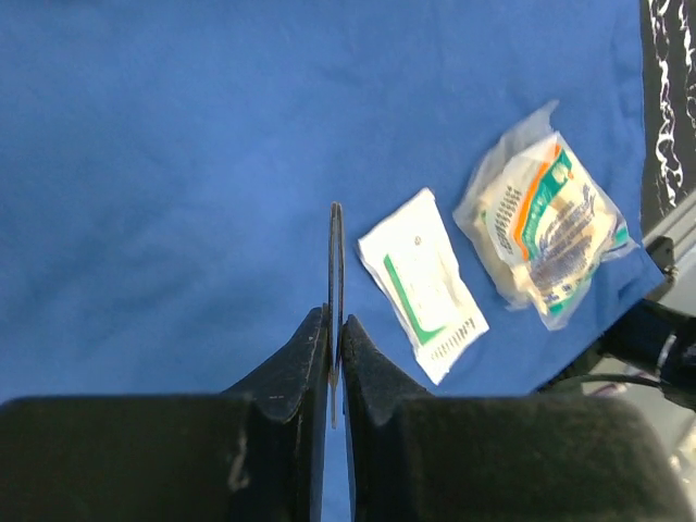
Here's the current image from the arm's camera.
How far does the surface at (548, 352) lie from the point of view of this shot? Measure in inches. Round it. 14 in
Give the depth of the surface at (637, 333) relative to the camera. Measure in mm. 368 mm
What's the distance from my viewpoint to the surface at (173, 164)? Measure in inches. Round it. 7 in
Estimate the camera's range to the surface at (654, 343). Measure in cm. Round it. 36 cm
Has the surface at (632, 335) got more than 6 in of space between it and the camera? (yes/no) yes
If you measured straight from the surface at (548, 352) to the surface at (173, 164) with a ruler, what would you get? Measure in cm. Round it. 33 cm
